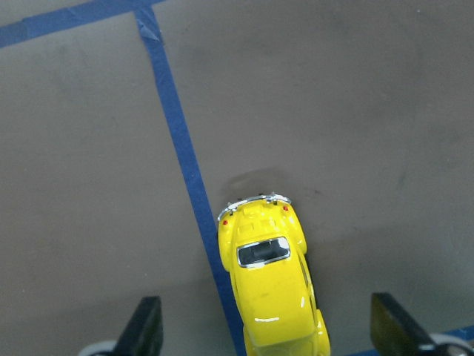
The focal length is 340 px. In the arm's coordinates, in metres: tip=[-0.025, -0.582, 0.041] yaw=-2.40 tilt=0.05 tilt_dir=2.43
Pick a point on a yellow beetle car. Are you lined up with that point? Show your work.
Yellow beetle car: at (269, 285)
Spot straight below the gripper: (263, 299)
Error right in the picture ≈ 0.003 m
Error up in the picture ≈ 0.007 m
Picture right, in the arm's axes = (cos(yaw), sin(yaw)) = (cos(-2.40), sin(-2.40)) = (-0.737, -0.675)
Picture up, in the arm's axes = (-sin(yaw), cos(yaw)) = (0.675, -0.737)
Move = error right × picture right + error up × picture up = 0.003 × (-0.737, -0.675) + 0.007 × (0.675, -0.737) = (0.003, -0.007) m
Target = tip + move = (-0.025, -0.582) + (0.003, -0.007) = (-0.022, -0.589) m
Distance to move = √(0.003² + (-0.007)²) = 0.008 m
Lined up (within 0.02 m)? 0.008 < 0.02, so yes
